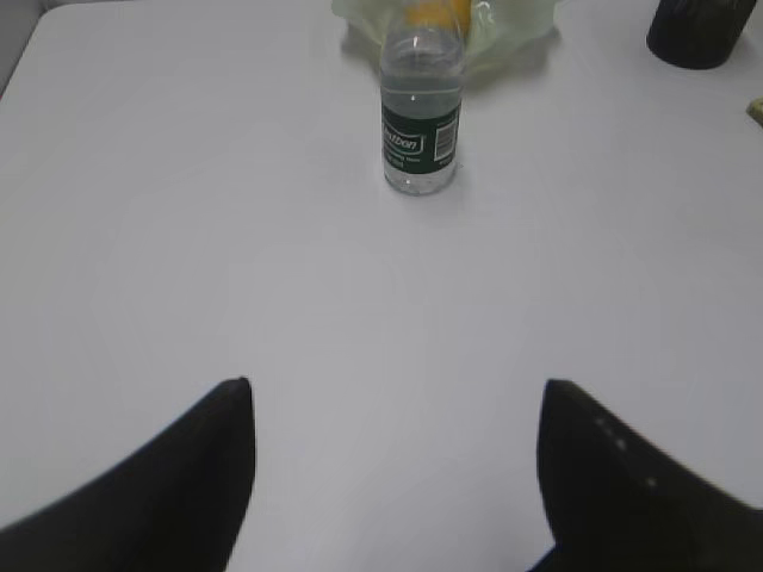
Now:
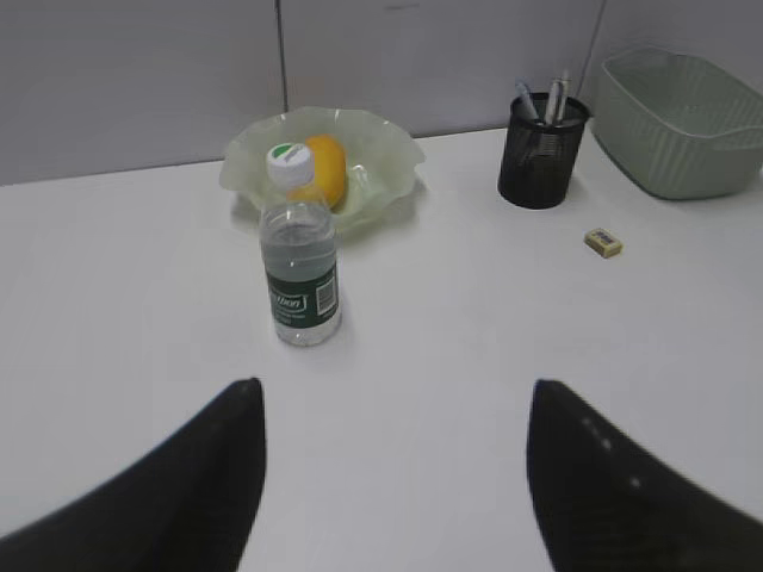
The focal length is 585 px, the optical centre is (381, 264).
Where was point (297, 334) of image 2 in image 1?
[407, 180]
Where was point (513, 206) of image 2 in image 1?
[662, 63]
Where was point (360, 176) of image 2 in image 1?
[483, 17]
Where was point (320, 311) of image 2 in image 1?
[436, 156]
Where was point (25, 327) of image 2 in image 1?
[136, 144]
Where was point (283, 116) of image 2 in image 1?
out of view
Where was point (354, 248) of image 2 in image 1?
[474, 94]
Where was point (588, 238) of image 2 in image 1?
[753, 109]
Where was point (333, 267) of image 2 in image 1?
[457, 107]
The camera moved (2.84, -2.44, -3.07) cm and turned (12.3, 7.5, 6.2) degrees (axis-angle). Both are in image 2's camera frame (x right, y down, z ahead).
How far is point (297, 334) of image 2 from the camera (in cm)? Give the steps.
In image 1: (407, 180)
Lens distortion: small
With the camera's turn undone = (407, 180) rotated by (-12.3, -7.5, -6.2) degrees = (328, 308)
Parallax in x = 328 - 297 = 31 px
Pixels from centre = 328 - 381 = -53 px
Depth = (focal length * move right - pixels from centre * move ahead) / parallax = (585 * 2.84 - (-53) * (-3.07)) / 31 = (1661.4 - 162.71) / 31 = 1498.69 / 31 = 48.3 cm
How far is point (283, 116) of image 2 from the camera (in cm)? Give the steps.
In image 1: out of view, so can't triangulate
Depth by eye: about 69.2 cm
